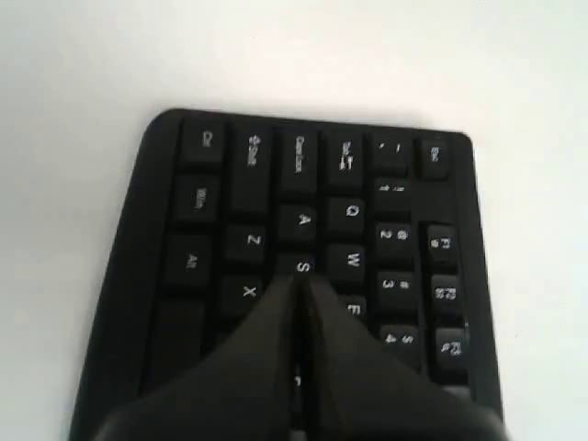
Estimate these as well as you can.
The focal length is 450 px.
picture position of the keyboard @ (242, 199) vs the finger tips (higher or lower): higher
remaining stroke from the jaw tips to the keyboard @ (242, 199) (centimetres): 6.1
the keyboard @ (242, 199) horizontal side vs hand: left
